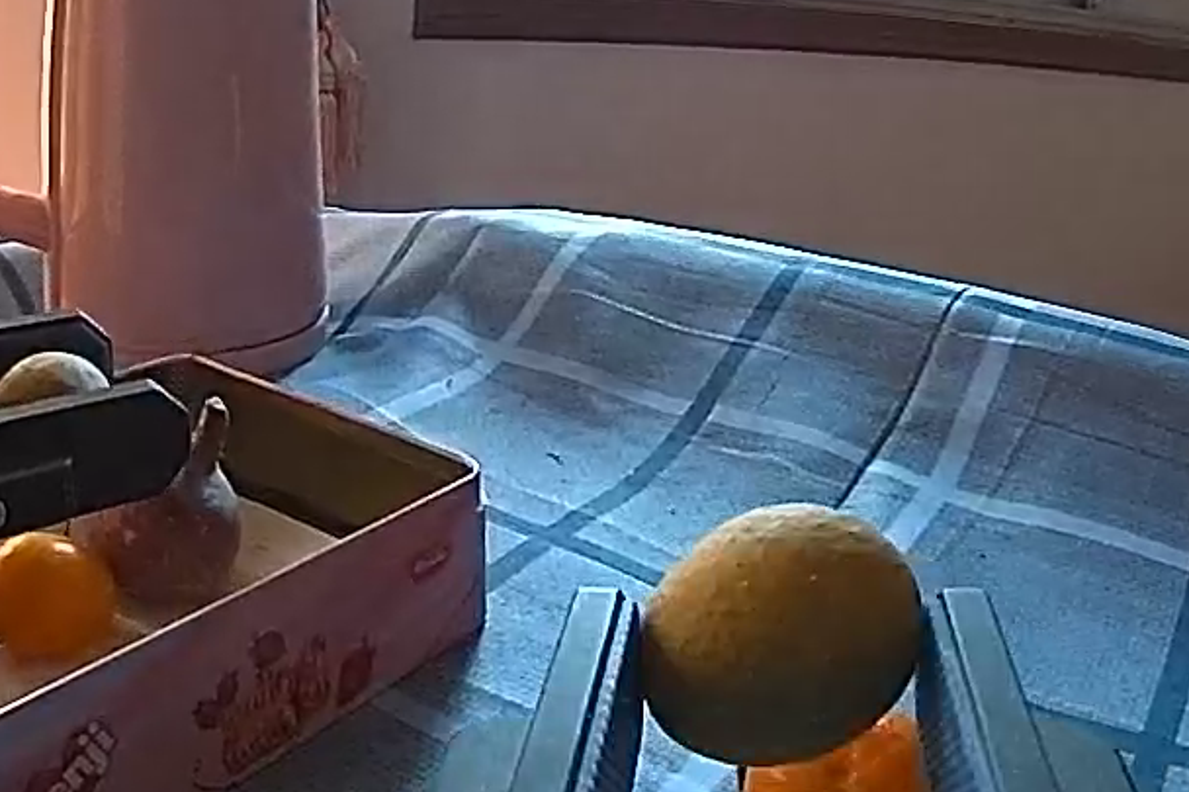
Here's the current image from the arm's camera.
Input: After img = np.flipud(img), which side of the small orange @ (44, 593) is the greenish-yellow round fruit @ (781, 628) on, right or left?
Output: Right
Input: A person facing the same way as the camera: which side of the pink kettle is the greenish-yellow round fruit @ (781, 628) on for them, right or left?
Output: Right
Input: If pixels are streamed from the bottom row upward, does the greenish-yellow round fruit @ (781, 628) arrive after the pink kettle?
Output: No
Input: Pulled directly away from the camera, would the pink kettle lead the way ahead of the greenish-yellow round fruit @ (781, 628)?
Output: Yes
